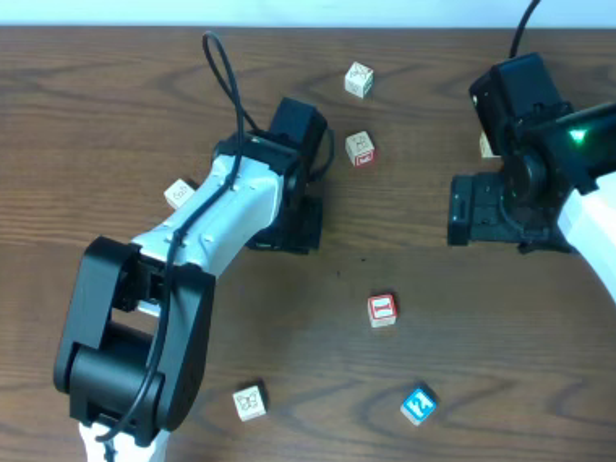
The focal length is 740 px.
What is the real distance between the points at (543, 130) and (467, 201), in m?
0.200
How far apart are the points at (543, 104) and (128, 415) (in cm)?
38.9
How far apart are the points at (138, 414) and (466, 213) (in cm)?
35.5
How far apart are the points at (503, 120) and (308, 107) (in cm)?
24.4
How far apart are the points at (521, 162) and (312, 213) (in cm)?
38.7
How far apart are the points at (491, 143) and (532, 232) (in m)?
0.092
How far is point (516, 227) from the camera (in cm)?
65.0
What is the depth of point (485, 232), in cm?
68.2
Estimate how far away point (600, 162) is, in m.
0.493
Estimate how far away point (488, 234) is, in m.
0.682
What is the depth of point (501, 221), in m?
0.673
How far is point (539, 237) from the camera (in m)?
0.676
